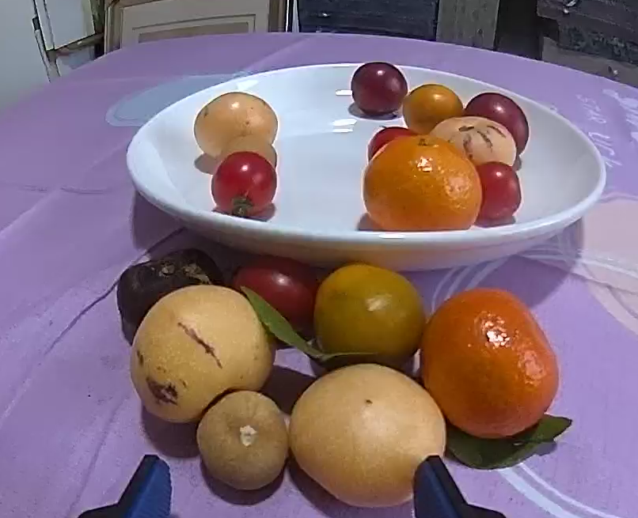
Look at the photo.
[INFO] camera depth of the spot at (290, 364): 17.4 cm
[INFO] lens-to-spot at (339, 273) distance: 16.2 cm
[INFO] the spot at (440, 1)–the spot at (46, 8) distance: 116.2 cm
